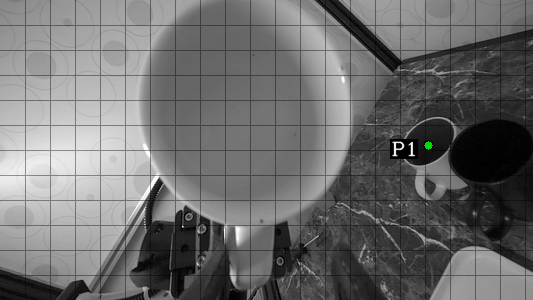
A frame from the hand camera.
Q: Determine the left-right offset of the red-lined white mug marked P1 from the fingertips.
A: right: 265 mm
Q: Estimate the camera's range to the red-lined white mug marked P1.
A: about 381 mm
